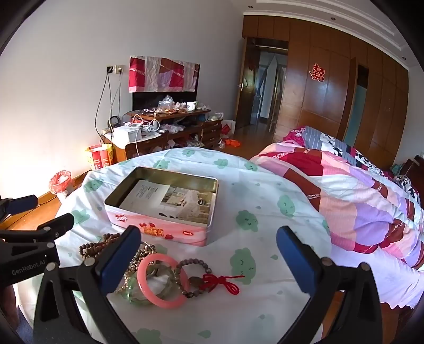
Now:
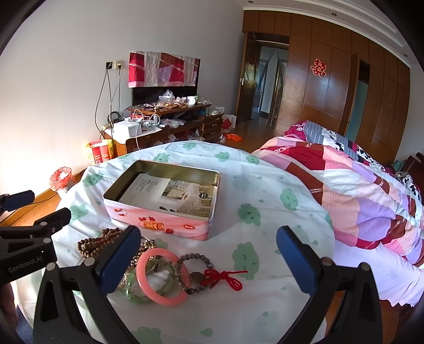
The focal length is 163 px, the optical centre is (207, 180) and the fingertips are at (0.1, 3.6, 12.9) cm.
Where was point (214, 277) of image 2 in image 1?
[212, 282]
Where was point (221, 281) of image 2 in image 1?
[218, 285]
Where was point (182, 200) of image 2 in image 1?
[182, 207]
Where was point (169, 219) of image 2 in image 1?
[169, 225]
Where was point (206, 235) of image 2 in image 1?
[204, 241]
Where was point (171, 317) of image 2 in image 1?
[170, 319]
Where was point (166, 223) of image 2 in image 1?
[165, 229]
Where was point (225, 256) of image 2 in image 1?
[222, 261]
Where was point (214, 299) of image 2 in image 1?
[212, 303]
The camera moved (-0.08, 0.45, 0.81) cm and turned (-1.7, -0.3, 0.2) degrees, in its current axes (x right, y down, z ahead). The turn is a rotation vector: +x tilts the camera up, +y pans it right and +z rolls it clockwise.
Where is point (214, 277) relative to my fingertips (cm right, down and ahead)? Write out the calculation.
In image 1: (212, 282)
Lens distortion: too large to triangulate
Estimated depth ≈ 18.7 cm
Right of the camera ≈ 0.9 cm
Down from the camera ≈ 12.9 cm
Offset = (right, down, depth) - fingertips = (0.9, 12.9, 18.7) - (0.1, 3.6, 12.9) = (0.8, 9.3, 5.8) cm
Is that point where the fingertips would close? no
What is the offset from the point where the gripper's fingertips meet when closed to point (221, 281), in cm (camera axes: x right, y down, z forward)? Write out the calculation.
In image 1: (218, 285)
Lens distortion: too large to triangulate
Estimated depth ≈ 19.0 cm
Right of the camera ≈ 1.9 cm
Down from the camera ≈ 13.8 cm
Offset = (right, down, depth) - fingertips = (1.9, 13.8, 19.0) - (0.1, 3.6, 12.9) = (1.8, 10.2, 6.1) cm
Is that point where the fingertips would close? no
